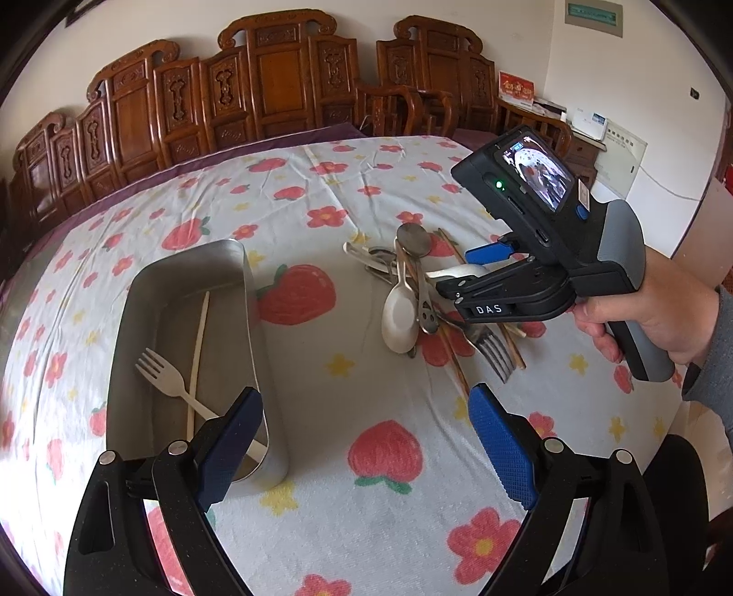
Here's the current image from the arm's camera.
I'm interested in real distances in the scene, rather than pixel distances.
How long would a straight line from the spot at pixel <598, 236> to the spot at pixel <137, 195> be?
about 78.2cm
How long would a straight line from the spot at pixel <341, 383> to the spot at pixel <297, 171> be?
about 41.0cm
How long would a straight line from the spot at pixel <346, 168> to the spot at pixel <518, 163> be?
about 40.0cm
